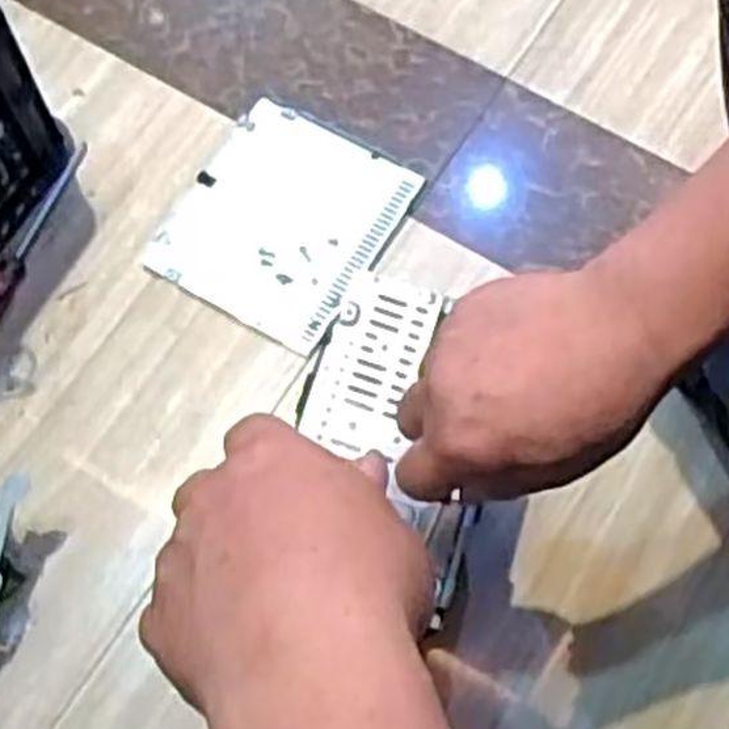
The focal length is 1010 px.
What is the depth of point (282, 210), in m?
0.790
